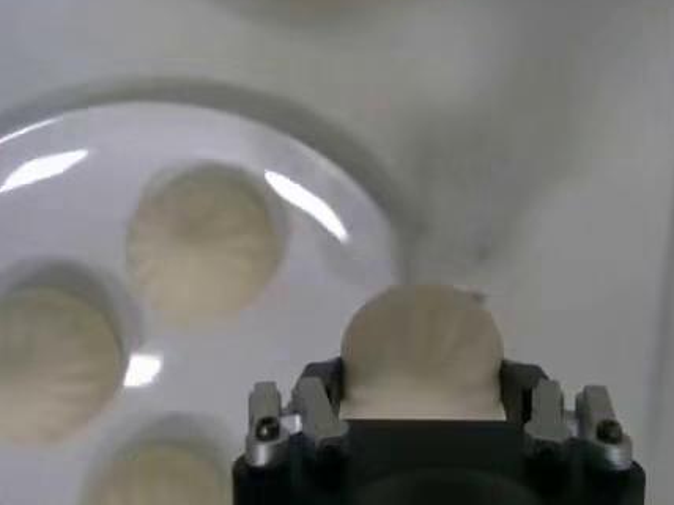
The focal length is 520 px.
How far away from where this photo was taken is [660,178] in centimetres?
40.3

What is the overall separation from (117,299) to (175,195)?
7.6 centimetres

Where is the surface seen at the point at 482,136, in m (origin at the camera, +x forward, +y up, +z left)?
(0.386, 0.090, -0.112)

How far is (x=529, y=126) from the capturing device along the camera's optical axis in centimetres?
39.1

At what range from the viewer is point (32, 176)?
0.33 metres

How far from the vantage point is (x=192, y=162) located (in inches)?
13.28

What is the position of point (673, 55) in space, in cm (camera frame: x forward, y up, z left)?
(40.7, 16.8, -28.7)

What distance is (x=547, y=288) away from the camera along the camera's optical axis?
39.5cm

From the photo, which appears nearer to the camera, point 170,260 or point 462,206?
point 170,260

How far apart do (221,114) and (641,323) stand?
14.41 inches

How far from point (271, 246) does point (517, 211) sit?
190 millimetres

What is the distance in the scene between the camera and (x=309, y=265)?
14.07 inches

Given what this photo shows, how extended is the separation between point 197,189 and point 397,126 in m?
0.15

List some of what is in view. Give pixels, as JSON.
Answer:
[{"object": "baozi", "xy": [421, 351]}]

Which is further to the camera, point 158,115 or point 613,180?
point 613,180

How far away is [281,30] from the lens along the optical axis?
14.28 inches

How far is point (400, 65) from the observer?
0.38 meters

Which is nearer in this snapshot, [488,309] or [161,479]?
[161,479]
